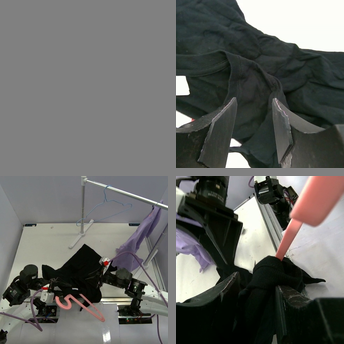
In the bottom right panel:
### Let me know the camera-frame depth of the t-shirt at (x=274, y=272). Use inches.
4.9 inches

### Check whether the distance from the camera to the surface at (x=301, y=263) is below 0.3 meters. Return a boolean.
false

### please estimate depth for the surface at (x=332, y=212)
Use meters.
0.447 meters

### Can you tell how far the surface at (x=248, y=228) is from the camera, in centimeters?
63.8 centimeters

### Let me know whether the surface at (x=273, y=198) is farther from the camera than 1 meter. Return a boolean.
false

